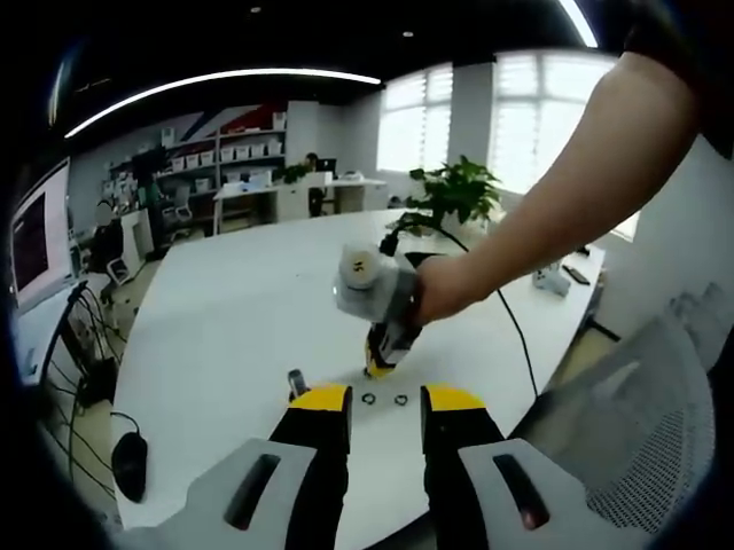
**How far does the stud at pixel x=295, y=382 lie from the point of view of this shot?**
25.1 cm.

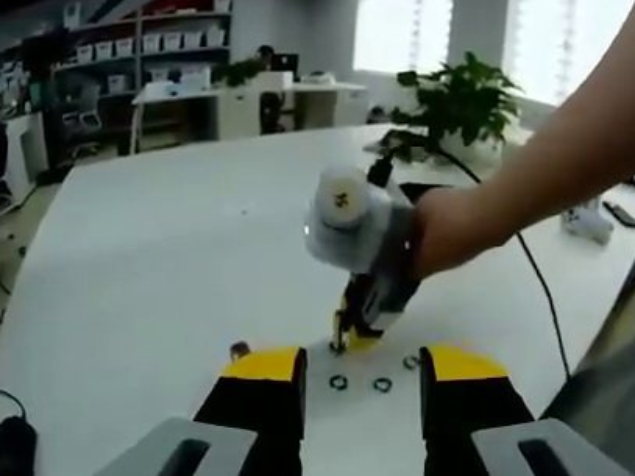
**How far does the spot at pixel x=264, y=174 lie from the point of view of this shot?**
82.9 cm.

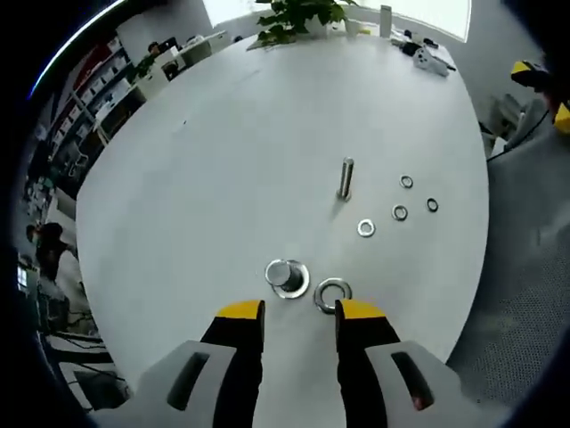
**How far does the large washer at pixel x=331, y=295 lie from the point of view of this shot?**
16.8 cm.

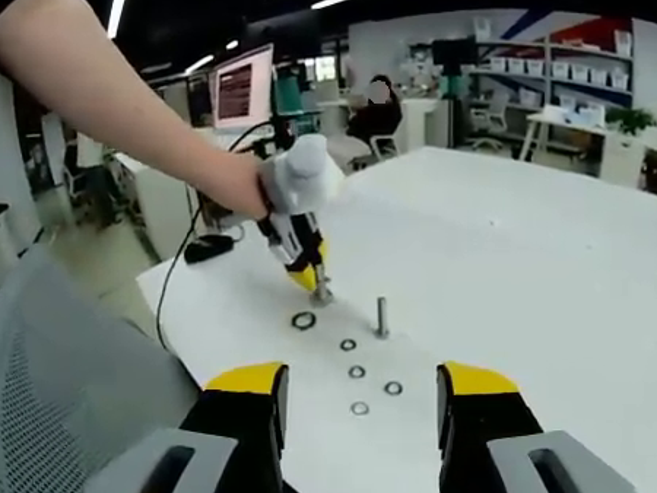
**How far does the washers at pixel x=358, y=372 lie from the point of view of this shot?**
32.3 cm.

